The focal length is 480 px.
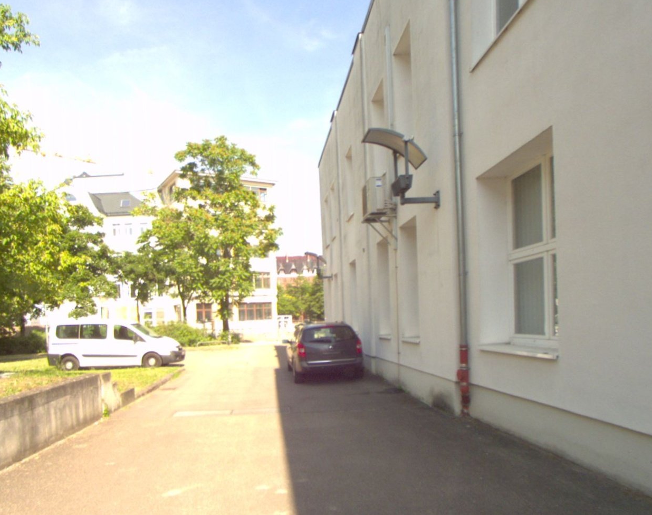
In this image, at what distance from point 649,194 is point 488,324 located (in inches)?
121

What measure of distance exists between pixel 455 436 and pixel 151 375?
10073 mm

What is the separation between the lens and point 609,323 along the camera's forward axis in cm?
425

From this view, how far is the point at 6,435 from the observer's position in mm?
4700

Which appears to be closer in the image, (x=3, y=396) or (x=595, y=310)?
(x=595, y=310)

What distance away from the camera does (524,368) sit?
543cm

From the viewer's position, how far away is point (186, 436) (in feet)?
22.2

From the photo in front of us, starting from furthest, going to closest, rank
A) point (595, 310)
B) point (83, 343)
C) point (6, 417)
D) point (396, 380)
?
point (83, 343) > point (396, 380) > point (6, 417) > point (595, 310)

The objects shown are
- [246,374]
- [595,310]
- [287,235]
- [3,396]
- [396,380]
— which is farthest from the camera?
[287,235]

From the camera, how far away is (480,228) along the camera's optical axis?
682cm

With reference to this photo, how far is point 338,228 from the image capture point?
58.1 feet

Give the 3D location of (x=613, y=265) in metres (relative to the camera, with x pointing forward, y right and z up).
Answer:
(4.28, 2.29, -0.10)

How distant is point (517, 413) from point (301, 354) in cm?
615

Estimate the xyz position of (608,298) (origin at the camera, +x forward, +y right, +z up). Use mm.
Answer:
(4307, 2293, -375)

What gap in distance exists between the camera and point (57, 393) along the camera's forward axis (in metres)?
6.23

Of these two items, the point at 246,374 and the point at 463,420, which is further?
the point at 246,374

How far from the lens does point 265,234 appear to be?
119ft

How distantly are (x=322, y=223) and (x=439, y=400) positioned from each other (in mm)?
16009

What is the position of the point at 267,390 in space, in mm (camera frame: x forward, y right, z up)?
(11411, -1478, -3274)

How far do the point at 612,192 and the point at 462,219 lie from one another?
2880 millimetres

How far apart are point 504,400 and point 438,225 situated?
9.70ft

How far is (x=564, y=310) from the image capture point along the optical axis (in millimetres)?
4851

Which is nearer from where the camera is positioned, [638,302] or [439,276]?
[638,302]
